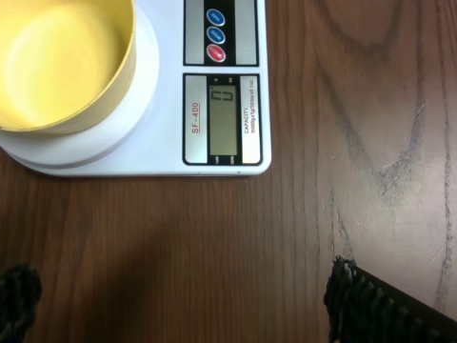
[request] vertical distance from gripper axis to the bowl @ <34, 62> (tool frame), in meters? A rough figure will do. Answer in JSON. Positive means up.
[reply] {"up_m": 0.05}
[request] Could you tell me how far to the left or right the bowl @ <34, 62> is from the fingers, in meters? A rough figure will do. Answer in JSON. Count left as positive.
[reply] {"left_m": 0.11}
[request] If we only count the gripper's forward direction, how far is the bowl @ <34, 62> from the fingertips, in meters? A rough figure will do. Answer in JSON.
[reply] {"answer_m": 0.16}
